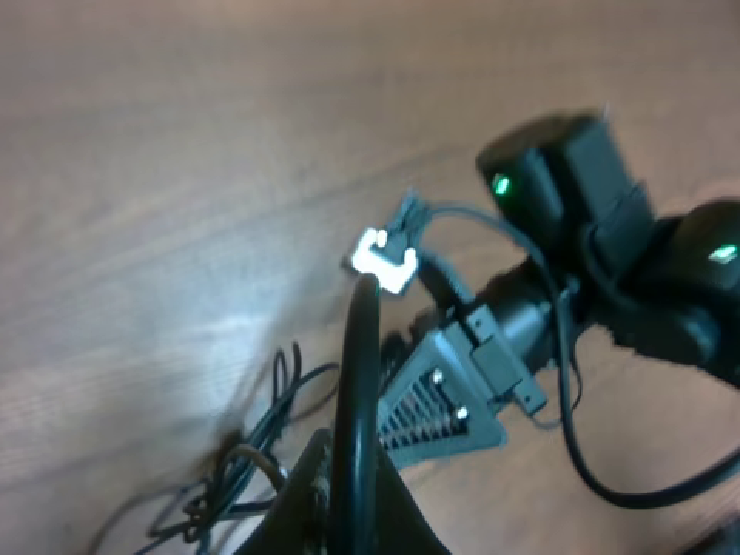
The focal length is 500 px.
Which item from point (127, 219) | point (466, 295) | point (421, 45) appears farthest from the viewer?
point (421, 45)

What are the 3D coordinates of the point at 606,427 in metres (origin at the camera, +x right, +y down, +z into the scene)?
(0.253, 0.161, 0.543)

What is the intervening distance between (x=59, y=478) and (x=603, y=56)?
770 millimetres

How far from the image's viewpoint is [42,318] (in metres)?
0.376

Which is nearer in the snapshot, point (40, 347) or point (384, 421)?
point (384, 421)

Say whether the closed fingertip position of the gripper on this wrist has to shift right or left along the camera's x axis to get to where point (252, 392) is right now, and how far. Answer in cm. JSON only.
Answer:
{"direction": "left", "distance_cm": 9.6}

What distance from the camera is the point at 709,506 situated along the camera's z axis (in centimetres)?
56.9

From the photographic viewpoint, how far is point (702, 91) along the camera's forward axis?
73.6 centimetres

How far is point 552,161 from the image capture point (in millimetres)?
265

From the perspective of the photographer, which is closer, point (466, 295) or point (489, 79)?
point (466, 295)

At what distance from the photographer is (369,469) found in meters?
0.068

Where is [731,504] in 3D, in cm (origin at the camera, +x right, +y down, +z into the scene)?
(41.4, 26.1, 58.2)

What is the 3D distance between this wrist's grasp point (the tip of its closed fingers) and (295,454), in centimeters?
35.2

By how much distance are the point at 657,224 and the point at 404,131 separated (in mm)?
305

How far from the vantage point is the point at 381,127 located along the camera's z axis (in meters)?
0.525

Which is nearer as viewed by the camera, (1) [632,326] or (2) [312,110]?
(1) [632,326]

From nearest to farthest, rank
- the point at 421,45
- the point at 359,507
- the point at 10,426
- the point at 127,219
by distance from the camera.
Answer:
the point at 359,507 → the point at 10,426 → the point at 127,219 → the point at 421,45

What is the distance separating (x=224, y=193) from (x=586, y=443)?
0.444 m

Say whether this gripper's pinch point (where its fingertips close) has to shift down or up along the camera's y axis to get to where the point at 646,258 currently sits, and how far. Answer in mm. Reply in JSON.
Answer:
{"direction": "up", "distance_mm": 44}

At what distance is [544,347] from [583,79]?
501mm

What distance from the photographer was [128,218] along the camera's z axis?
0.415 m

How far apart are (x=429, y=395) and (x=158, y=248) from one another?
27.9 centimetres

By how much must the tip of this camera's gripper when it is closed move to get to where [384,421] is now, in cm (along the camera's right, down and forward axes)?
(1.1, 3.8, 15.6)

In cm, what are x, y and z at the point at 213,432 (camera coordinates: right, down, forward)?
(-12.7, 12.6, 40.2)

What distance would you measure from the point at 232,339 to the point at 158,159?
172 millimetres

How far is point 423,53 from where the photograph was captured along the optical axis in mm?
568

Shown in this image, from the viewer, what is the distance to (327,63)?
0.519 meters
